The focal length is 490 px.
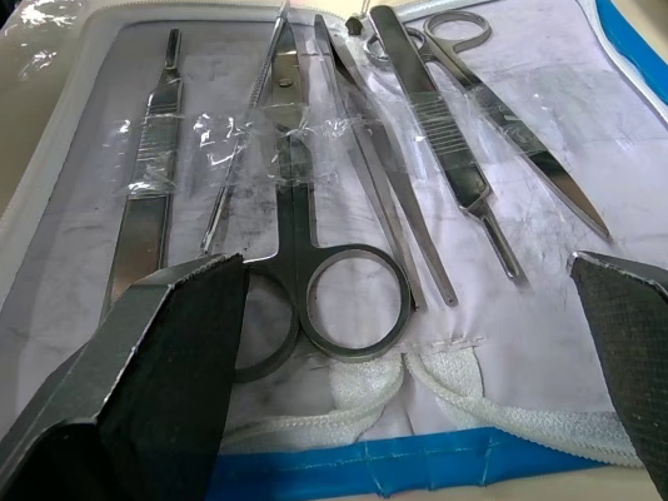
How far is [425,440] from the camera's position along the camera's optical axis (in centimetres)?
8.4

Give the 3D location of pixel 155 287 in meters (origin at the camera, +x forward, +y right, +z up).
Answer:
(0.075, -0.027, -0.005)

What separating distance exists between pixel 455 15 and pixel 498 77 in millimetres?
40

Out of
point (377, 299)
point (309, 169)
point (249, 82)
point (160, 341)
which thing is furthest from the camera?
point (249, 82)

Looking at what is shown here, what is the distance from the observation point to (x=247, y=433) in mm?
85

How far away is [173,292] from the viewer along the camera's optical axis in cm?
7.3

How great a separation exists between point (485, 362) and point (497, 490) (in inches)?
0.85

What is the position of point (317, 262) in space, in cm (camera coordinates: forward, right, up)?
(10.7, -0.4, -0.3)

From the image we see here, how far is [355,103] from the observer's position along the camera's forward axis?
140mm

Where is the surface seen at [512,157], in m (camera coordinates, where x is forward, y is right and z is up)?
(0.123, 0.046, 0.024)

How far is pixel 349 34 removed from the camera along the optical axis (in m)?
0.169

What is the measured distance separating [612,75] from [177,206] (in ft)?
0.433

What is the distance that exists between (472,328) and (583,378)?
22mm

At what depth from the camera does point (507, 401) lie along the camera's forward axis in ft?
0.273

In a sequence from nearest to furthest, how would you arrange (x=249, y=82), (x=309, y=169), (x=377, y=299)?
(x=377, y=299) < (x=309, y=169) < (x=249, y=82)

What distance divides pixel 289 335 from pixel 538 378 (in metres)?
0.048

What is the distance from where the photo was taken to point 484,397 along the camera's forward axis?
0.275ft

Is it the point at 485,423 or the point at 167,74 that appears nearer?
the point at 485,423

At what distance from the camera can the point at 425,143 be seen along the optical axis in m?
0.128

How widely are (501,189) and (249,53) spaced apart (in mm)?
97

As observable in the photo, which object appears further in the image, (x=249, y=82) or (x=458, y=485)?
(x=249, y=82)

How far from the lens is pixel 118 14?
7.48 inches

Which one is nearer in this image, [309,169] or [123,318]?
[123,318]
